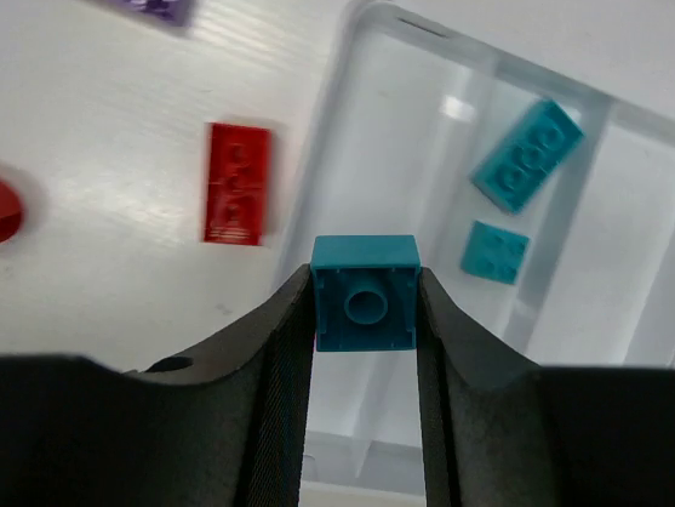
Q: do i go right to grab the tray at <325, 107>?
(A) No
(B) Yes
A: (A) No
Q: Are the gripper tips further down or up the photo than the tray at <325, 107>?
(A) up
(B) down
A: (B) down
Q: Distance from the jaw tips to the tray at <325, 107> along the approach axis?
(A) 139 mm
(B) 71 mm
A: (A) 139 mm
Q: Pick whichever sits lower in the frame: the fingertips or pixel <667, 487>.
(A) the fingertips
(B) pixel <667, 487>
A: (B) pixel <667, 487>
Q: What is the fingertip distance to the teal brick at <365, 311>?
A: 13 mm
